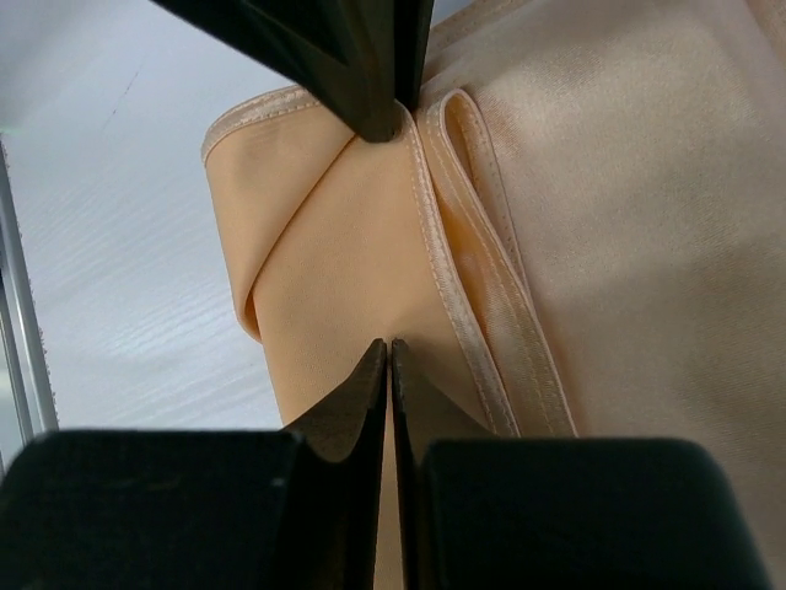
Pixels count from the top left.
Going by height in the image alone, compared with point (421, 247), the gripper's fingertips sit lower.
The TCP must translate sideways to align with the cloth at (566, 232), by 2 inches right.
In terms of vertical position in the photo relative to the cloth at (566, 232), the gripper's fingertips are further down.
